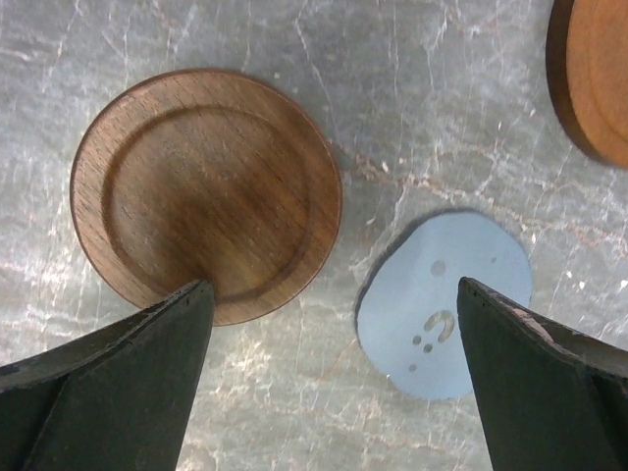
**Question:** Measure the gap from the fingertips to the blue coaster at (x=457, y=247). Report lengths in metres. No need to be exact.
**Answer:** Estimated at 0.06 metres.

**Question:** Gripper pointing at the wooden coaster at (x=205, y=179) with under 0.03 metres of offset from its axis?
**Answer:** Nope

